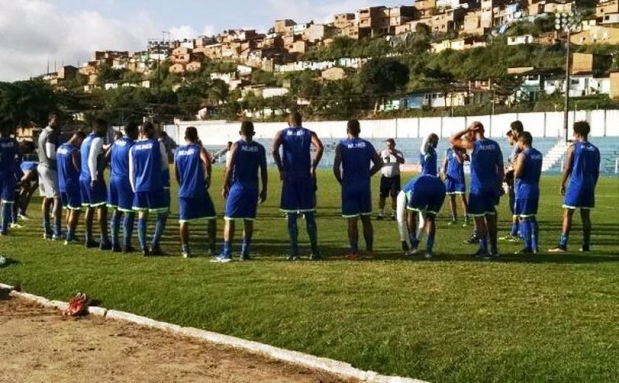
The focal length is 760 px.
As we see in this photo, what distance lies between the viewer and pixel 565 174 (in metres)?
13.3

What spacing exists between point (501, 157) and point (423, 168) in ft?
16.0

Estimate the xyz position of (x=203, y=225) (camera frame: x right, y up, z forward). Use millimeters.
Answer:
(-2646, -833, 18906)

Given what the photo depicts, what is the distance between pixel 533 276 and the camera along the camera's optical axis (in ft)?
33.5

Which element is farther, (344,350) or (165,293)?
(165,293)

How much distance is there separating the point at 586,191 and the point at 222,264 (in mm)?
6459

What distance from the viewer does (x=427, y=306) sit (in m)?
8.57

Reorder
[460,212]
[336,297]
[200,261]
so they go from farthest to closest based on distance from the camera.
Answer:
[460,212] > [200,261] > [336,297]

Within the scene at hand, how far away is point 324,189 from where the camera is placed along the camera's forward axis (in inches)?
1383

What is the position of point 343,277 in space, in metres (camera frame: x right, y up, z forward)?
(0.46, -1.15, 10.15)

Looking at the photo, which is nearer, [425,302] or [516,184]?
[425,302]

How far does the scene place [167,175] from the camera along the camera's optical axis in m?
13.9

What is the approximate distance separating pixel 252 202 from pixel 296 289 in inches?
97.2

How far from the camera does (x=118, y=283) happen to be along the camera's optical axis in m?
10.6

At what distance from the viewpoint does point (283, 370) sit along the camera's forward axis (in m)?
7.29

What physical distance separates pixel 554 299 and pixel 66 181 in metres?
9.59

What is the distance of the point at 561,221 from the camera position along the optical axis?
785 inches

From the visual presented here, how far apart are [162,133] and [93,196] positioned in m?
1.96

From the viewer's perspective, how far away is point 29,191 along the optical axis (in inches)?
789

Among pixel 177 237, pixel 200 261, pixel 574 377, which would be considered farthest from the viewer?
pixel 177 237

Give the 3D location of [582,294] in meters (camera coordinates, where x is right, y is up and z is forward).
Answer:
(3.26, -1.24, 9.09)

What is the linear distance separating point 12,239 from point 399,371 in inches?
437

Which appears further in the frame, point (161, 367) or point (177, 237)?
point (177, 237)
